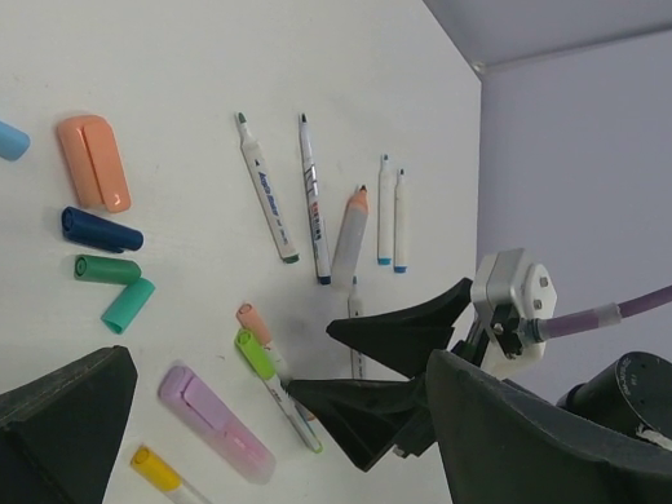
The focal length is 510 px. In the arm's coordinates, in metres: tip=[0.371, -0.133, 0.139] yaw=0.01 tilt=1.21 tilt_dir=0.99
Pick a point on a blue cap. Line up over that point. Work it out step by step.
Blue cap: at (85, 229)
Spot straight below the gripper: (39, 336)
Error right in the image ≈ 0.015 m
Error up in the image ≈ 0.049 m
Image right, in the arm's axes = (cos(yaw), sin(yaw)) = (cos(0.01), sin(0.01)) = (1.000, 0.010)
Image up, in the arm's axes = (-sin(yaw), cos(yaw)) = (-0.010, 1.000)
Move = error right × image right + error up × image up = 0.015 × (1.000, 0.010) + 0.049 × (-0.010, 1.000) = (0.015, 0.049) m
New position = tip + move = (0.371, -0.133) + (0.015, 0.049) = (0.386, -0.084) m
Distance to move = √(0.015² + 0.049²) = 0.051 m
Lined up already (within 0.02 m)? 0.051 ≥ 0.02, so no
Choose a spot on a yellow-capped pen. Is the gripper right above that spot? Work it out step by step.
Yellow-capped pen: at (146, 462)
Spot straight below the gripper: (39, 336)
Error right in the image ≈ 0.056 m
Error up in the image ≈ -0.070 m
Image right, in the arm's axes = (cos(yaw), sin(yaw)) = (cos(0.01), sin(0.01)) = (1.000, 0.010)
Image up, in the arm's axes = (-sin(yaw), cos(yaw)) = (-0.010, 1.000)
Move = error right × image right + error up × image up = 0.056 × (1.000, 0.010) + (-0.070) × (-0.010, 1.000) = (0.057, -0.069) m
New position = tip + move = (0.371, -0.133) + (0.057, -0.069) = (0.428, -0.202) m
Distance to move = √(0.057² + (-0.069)²) = 0.089 m
Lined up (within 0.02 m)? 0.089 ≥ 0.02, so no
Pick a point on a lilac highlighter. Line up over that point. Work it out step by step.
Lilac highlighter: at (182, 390)
Spot straight below the gripper: (39, 336)
Error right in the image ≈ 0.075 m
Error up in the image ≈ -0.034 m
Image right, in the arm's axes = (cos(yaw), sin(yaw)) = (cos(0.01), sin(0.01)) = (1.000, 0.010)
Image up, in the arm's axes = (-sin(yaw), cos(yaw)) = (-0.010, 1.000)
Move = error right × image right + error up × image up = 0.075 × (1.000, 0.010) + (-0.034) × (-0.010, 1.000) = (0.075, -0.033) m
New position = tip + move = (0.371, -0.133) + (0.075, -0.033) = (0.446, -0.166) m
Distance to move = √(0.075² + (-0.033)²) = 0.082 m
Lined up already (within 0.02 m)? 0.082 ≥ 0.02, so no
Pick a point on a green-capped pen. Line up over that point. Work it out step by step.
Green-capped pen: at (255, 354)
Spot straight below the gripper: (39, 336)
Error right in the image ≈ 0.144 m
Error up in the image ≈ -0.019 m
Image right, in the arm's axes = (cos(yaw), sin(yaw)) = (cos(0.01), sin(0.01)) = (1.000, 0.010)
Image up, in the arm's axes = (-sin(yaw), cos(yaw)) = (-0.010, 1.000)
Move = error right × image right + error up × image up = 0.144 × (1.000, 0.010) + (-0.019) × (-0.010, 1.000) = (0.144, -0.018) m
New position = tip + move = (0.371, -0.133) + (0.144, -0.018) = (0.515, -0.151) m
Distance to move = √(0.144² + (-0.018)²) = 0.145 m
Lined up already (within 0.02 m)? 0.145 ≥ 0.02, so no
